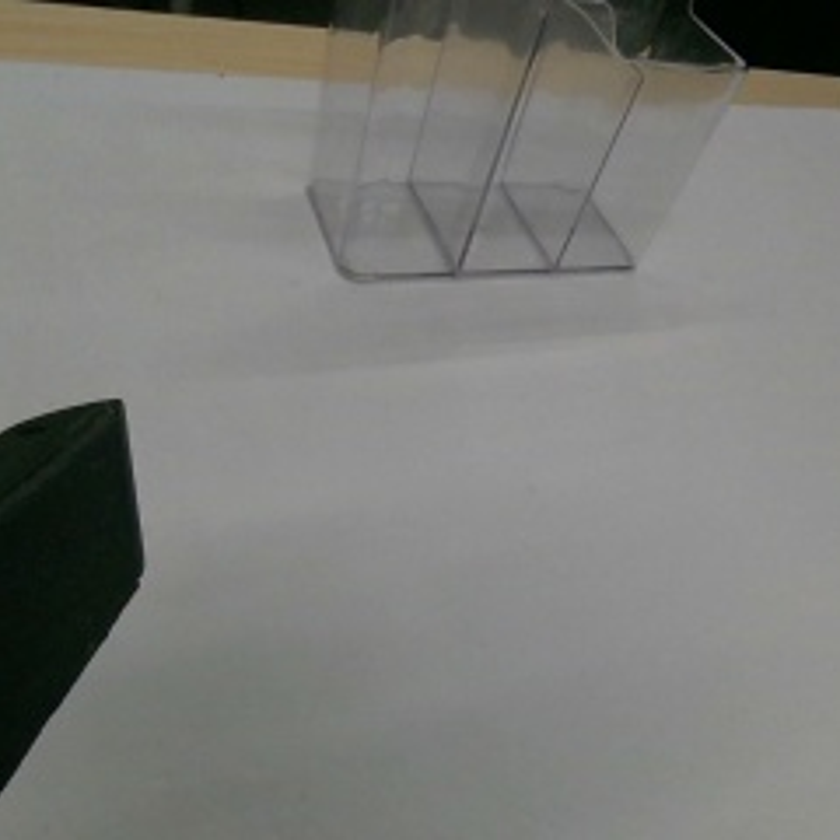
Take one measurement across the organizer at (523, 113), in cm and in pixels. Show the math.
True size ≈ 13.7 cm
Edges: (316, 140), (705, 140)
Size in pixels = 705 - 316 = 389 px
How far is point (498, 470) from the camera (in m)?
0.219
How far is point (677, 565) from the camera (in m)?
0.214
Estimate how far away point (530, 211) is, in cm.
26.8
